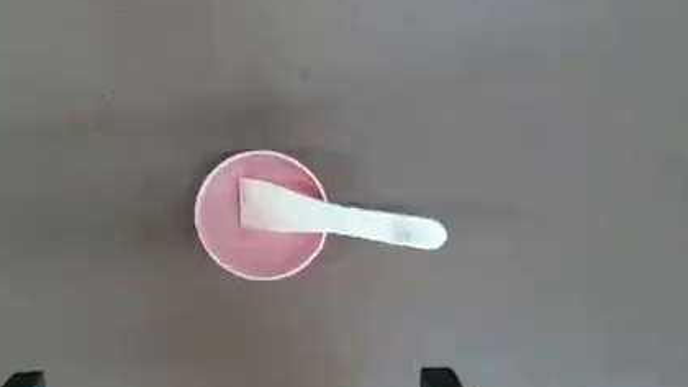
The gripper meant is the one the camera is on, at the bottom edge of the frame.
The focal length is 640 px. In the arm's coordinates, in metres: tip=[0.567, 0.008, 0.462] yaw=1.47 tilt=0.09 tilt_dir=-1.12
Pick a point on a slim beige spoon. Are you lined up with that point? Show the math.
Slim beige spoon: pixel (346, 220)
Going straight down, the gripper lands at: (303, 131)
Error right in the picture ≈ 0.039 m
Error up in the picture ≈ -0.068 m
Picture right, in the arm's axes = (cos(yaw), sin(yaw)) = (cos(1.47), sin(1.47)) = (0.101, 0.995)
Picture up, in the arm's axes = (-sin(yaw), cos(yaw)) = (-0.995, 0.101)
Move = error right · picture right + error up · picture up = 0.039 · (0.101, 0.995) + (-0.068) · (-0.995, 0.101) = (0.072, 0.032) m
New position = tip + move = (0.567, 0.008) + (0.072, 0.032) = (0.639, 0.040) m
Distance to move = √(0.072² + 0.032²) = 0.079 m
Lined up (within 0.02 m)? 0.079 ≥ 0.02, so no
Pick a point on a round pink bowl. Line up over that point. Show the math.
Round pink bowl: pixel (218, 228)
Going straight down, the gripper lands at: (303, 131)
Error right in the picture ≈ -0.077 m
Error up in the picture ≈ -0.085 m
Picture right, in the arm's axes = (cos(yaw), sin(yaw)) = (cos(1.47), sin(1.47)) = (0.101, 0.995)
Picture up, in the arm's axes = (-sin(yaw), cos(yaw)) = (-0.995, 0.101)
Move = error right · picture right + error up · picture up = -0.077 · (0.101, 0.995) + (-0.085) · (-0.995, 0.101) = (0.077, -0.085) m
New position = tip + move = (0.567, 0.008) + (0.077, -0.085) = (0.644, -0.077) m
Distance to move = √(0.077² + (-0.085)²) = 0.115 m
Lined up to begin with (within 0.02 m)? 0.115 ≥ 0.02, so no
